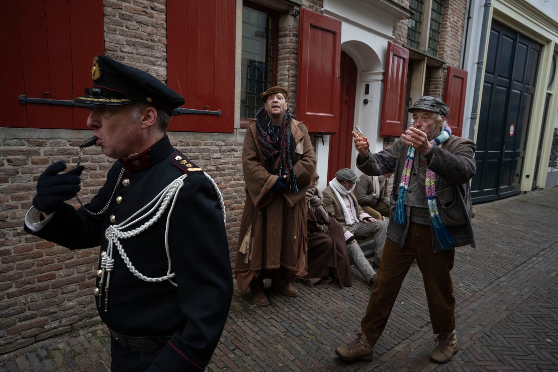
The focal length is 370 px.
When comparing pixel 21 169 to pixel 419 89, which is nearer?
pixel 21 169

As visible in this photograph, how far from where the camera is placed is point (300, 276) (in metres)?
4.26

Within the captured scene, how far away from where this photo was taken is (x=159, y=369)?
47.3 inches

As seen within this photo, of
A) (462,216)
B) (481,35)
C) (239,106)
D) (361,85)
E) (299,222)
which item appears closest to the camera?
(462,216)

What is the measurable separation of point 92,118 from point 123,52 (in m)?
2.55

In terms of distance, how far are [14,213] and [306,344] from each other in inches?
108

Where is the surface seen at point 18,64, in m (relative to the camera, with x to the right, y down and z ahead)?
(-2.07, -0.96, 2.93)

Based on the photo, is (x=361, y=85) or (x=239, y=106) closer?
(x=239, y=106)

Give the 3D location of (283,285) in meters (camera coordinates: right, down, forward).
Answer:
(0.06, 1.16, 4.31)

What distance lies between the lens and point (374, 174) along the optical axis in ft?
10.4

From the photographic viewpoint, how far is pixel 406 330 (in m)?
3.69

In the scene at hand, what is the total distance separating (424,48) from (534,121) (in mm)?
6732

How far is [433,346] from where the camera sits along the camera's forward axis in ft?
11.3

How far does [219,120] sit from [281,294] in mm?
2199

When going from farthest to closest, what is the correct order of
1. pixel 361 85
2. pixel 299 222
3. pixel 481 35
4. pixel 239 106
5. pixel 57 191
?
pixel 481 35, pixel 361 85, pixel 239 106, pixel 299 222, pixel 57 191

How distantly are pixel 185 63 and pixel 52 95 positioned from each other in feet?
4.53

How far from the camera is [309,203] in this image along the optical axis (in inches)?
179

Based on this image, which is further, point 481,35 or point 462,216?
point 481,35

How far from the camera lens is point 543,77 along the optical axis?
12.3 meters

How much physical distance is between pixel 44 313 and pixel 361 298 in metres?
3.23

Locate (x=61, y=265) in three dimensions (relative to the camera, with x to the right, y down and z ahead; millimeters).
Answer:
(-1988, 722, 3367)

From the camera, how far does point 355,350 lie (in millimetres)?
3078

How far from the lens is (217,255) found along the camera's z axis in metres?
1.33
